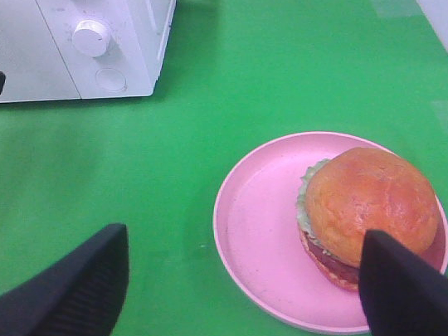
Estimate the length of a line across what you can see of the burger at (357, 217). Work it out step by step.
True size ≈ 11.1 cm
Edges: (300, 232), (435, 199)
Size in pixels = √((435 - 300)² + (232 - 199)²) = 139 px
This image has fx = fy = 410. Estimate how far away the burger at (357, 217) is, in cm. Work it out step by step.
Distance from the camera = focal length · true size / size in pixels = 410 · 11.1 / 139 = 32.7 cm
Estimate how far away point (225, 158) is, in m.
0.47
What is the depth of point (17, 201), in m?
0.45
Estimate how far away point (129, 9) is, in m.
0.44
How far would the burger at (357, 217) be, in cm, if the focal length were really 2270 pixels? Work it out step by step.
Distance from the camera = focal length · true size / size in pixels = 2270 · 11.1 / 139 = 181.3 cm
